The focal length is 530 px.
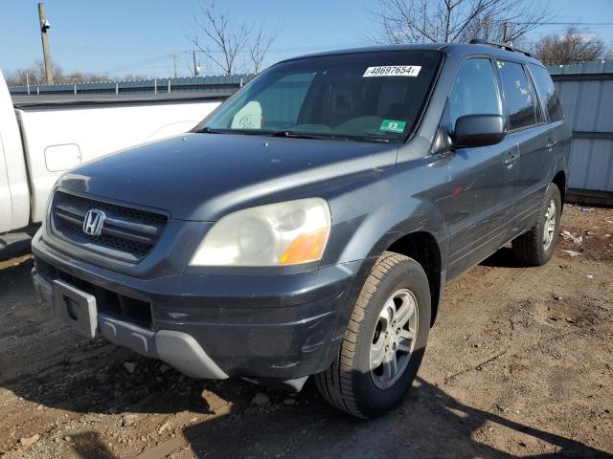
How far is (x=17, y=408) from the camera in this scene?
9.43ft

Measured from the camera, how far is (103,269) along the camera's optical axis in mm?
2348

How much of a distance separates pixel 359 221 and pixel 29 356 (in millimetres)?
2498

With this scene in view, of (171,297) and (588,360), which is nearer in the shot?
(171,297)

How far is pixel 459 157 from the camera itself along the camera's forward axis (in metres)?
3.14

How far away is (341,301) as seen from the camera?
2260 mm

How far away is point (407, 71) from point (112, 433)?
2.64m

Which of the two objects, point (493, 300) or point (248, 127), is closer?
point (248, 127)

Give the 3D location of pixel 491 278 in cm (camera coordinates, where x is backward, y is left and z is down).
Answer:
(-500, -176, 47)

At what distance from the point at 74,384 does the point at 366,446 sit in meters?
1.75

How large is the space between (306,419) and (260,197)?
1.29 metres

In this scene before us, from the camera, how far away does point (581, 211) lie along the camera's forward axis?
26.9 feet

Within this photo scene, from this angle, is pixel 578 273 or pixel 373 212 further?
pixel 578 273

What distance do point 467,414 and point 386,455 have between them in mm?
590

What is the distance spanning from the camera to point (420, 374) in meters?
3.23

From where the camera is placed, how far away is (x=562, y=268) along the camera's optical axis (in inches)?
211

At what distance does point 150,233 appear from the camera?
226 centimetres

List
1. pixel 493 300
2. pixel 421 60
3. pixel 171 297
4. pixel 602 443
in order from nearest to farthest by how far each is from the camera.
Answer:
pixel 171 297 → pixel 602 443 → pixel 421 60 → pixel 493 300

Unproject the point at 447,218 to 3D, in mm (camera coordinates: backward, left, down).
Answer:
(-3008, -805, -63)

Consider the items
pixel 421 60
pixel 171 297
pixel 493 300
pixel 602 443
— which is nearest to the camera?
pixel 171 297

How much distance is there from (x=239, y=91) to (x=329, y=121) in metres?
1.05

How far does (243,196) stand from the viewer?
7.29 ft

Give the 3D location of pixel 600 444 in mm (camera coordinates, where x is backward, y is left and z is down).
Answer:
(-2602, -1448, 1060)
